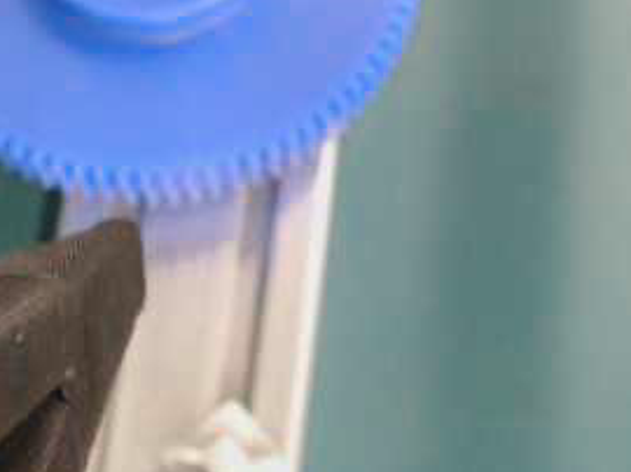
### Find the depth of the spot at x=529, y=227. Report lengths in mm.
Depth: 386 millimeters.

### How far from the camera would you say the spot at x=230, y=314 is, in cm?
That's 35.8 centimeters.

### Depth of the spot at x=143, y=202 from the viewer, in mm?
Maybe 357 millimeters.

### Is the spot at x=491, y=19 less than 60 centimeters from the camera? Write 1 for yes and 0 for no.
1

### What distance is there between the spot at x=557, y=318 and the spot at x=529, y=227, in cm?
That's roughly 2.5 centimeters.

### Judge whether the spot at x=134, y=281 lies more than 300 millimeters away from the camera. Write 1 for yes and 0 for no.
0

